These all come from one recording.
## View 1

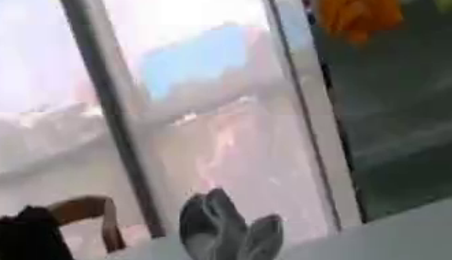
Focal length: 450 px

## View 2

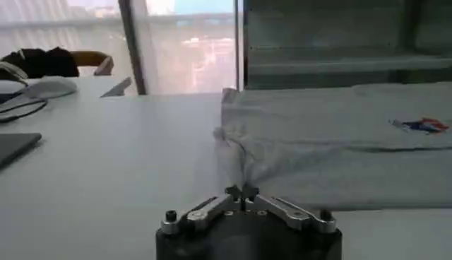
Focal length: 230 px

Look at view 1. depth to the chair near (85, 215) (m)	1.68
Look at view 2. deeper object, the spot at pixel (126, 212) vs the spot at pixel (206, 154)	spot at pixel (206, 154)
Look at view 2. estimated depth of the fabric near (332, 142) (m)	0.30
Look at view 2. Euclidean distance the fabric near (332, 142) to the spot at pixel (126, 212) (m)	0.25
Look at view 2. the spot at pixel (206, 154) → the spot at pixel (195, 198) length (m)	0.08
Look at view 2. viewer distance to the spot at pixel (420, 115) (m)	0.37
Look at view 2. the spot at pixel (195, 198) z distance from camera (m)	0.22
